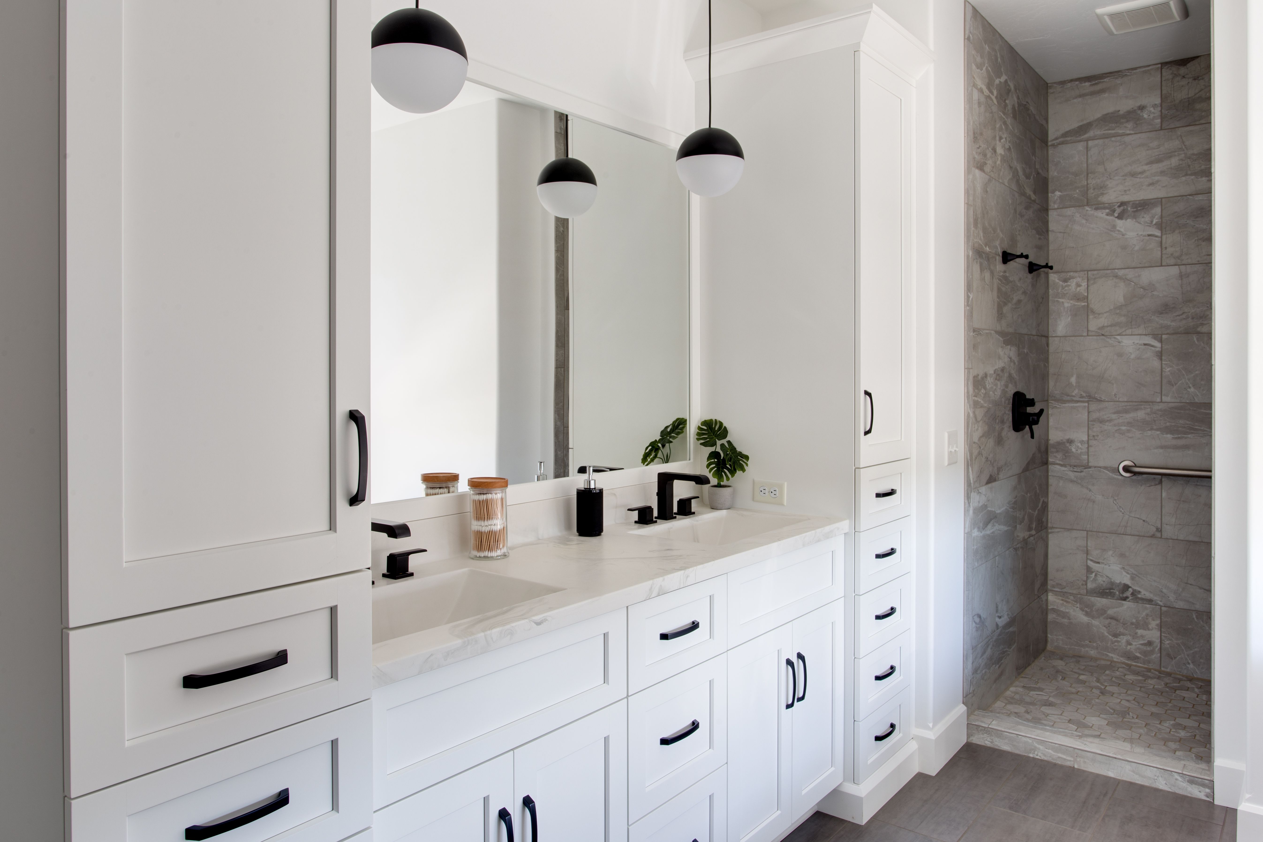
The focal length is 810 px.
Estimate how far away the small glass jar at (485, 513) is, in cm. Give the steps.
Edge pixels: (487, 477), (487, 558)
True size ~ 19.8 cm
Apparent size = 558 - 477 = 81 px
Distance from the camera = focal length * true size / apparent size = 810 * 19.8 / 81 = 198.0 cm
